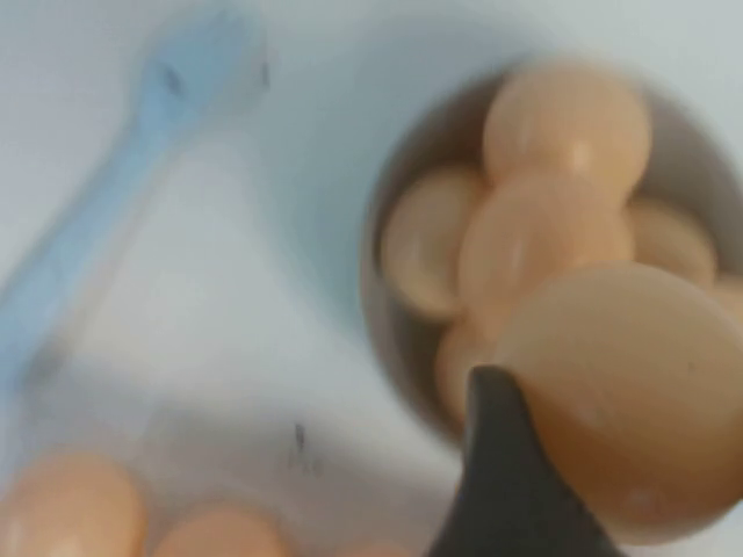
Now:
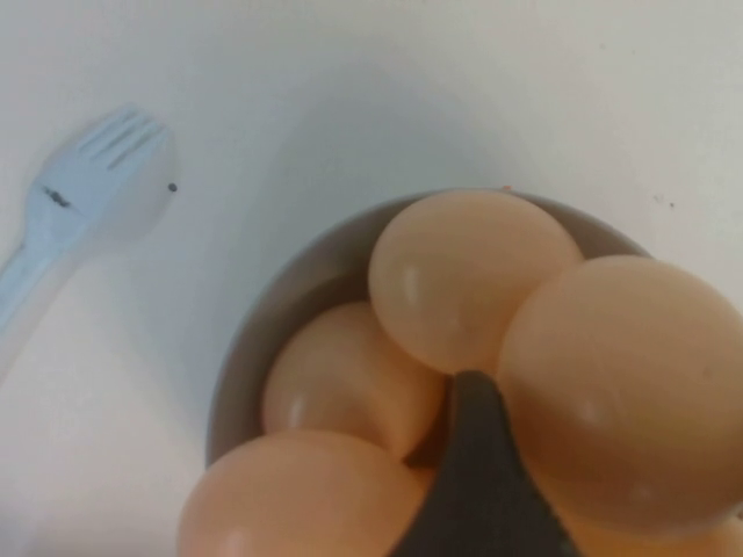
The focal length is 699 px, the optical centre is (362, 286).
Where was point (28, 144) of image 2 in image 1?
[130, 34]
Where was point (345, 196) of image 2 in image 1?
[418, 88]
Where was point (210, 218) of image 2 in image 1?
[300, 105]
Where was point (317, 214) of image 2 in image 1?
[394, 103]
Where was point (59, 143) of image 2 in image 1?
[160, 34]
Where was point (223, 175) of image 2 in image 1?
[310, 68]
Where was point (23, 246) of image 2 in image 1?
[136, 124]
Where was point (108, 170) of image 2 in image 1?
[212, 58]
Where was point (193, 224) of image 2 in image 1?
[285, 110]
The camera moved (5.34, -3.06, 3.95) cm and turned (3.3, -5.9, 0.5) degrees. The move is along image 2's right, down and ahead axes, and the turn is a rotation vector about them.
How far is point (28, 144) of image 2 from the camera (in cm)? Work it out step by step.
In image 1: (130, 34)
Lens distortion: small
Without the rotation = (130, 34) rotated by (-3.3, 5.9, -0.5) degrees = (209, 87)
Parallax in x = 209 - 28 = 181 px
Pixels from centre = 209 - 362 = -153 px
Depth = (focal length * move right - pixels from centre * move ahead) / parallax = (699 * 5.34 - (-153) * 3.95) / 181 = (3732.66 - (-604.35)) / 181 = 4337.01 / 181 = 24.0 cm
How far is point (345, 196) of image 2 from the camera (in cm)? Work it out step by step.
In image 1: (418, 88)
Lens distortion: small
Without the rotation = (418, 88) rotated by (-3.3, 5.9, -0.5) degrees = (488, 128)
Parallax in x = 488 - 345 = 143 px
Pixels from centre = 488 - 362 = 126 px
Depth = (focal length * move right - pixels from centre * move ahead) / parallax = (699 * 5.34 - 126 * 3.95) / 143 = (3732.66 - 497.7) / 143 = 3234.96 / 143 = 22.6 cm
